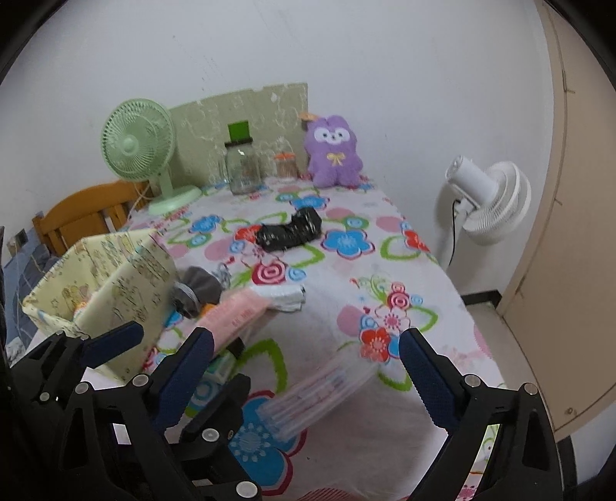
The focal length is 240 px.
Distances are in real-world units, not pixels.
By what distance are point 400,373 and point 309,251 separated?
208 mm

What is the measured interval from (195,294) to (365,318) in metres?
0.181

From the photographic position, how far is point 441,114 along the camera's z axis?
536 millimetres

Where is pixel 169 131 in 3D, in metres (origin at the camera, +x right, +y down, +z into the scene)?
(-0.304, -0.295, 0.406)

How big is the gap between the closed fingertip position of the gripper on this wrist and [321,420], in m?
0.087

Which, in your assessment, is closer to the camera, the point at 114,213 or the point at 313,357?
the point at 313,357

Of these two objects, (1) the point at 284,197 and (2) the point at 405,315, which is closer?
(2) the point at 405,315

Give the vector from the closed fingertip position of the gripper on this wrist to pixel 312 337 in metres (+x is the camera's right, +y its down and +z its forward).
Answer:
(0.005, 0.034, 0.090)

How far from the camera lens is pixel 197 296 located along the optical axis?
237 millimetres

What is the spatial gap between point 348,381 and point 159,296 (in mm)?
210

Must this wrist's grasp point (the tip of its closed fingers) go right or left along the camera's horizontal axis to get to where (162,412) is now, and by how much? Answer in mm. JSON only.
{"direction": "left", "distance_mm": 50}

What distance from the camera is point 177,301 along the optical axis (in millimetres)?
234

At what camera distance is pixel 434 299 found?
0.243 m

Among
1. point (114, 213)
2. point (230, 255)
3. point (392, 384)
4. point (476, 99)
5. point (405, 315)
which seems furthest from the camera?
point (114, 213)

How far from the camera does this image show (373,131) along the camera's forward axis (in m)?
0.591

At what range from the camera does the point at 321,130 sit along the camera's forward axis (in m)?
0.531

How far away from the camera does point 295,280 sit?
28.8 cm

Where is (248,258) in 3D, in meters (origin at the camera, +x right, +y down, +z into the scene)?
(-0.081, -0.008, 0.332)

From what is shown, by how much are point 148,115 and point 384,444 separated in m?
0.649

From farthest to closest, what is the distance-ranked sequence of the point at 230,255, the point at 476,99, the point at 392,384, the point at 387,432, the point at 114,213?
1. the point at 114,213
2. the point at 476,99
3. the point at 230,255
4. the point at 392,384
5. the point at 387,432

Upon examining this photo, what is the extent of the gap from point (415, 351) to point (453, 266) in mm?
1003

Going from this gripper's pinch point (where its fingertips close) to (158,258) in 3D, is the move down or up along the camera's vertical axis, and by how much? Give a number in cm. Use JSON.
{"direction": "up", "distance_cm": 4.3}

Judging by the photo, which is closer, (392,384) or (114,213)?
(392,384)

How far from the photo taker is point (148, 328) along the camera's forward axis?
0.666ft

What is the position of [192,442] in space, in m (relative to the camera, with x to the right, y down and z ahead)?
(-0.043, 0.067, 0.063)

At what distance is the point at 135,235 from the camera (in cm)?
22.8

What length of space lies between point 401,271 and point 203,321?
236 millimetres
